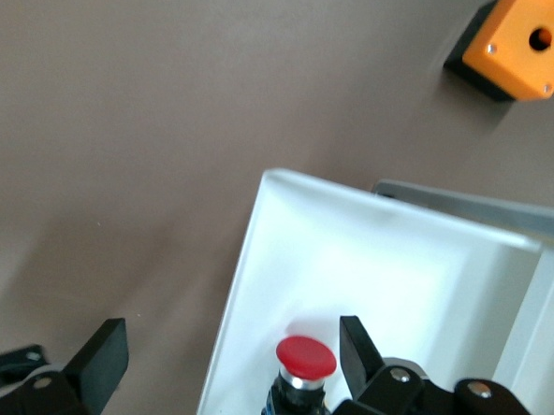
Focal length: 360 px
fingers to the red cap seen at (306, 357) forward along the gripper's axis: 0.06 m.
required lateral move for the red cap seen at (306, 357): Right.
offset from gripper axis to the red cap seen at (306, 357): Right: 0.04 m, then down: 0.05 m.
